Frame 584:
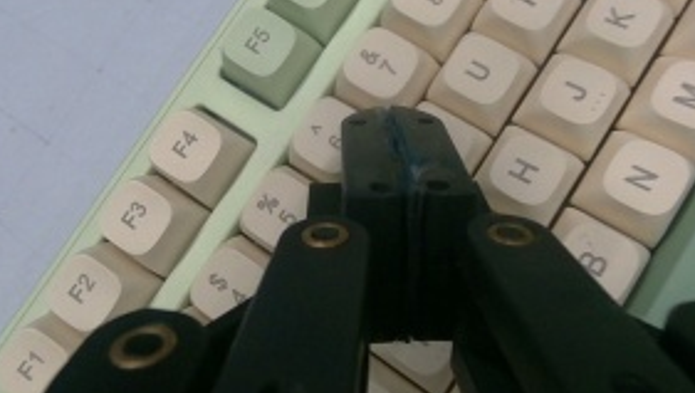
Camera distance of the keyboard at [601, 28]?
125 millimetres
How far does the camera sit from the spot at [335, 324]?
61 millimetres
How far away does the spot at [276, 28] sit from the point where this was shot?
146 millimetres
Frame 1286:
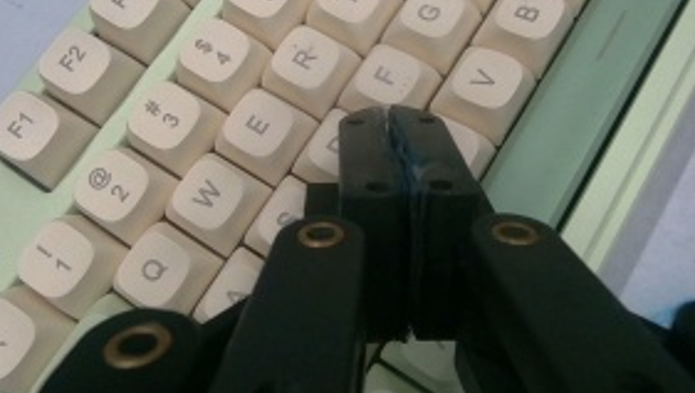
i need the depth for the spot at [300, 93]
150 millimetres
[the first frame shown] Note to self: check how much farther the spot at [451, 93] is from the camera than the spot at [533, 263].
65 millimetres
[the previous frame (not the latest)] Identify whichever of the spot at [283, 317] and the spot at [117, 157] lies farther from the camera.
The spot at [117, 157]
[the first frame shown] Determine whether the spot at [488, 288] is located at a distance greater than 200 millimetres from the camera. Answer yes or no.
No
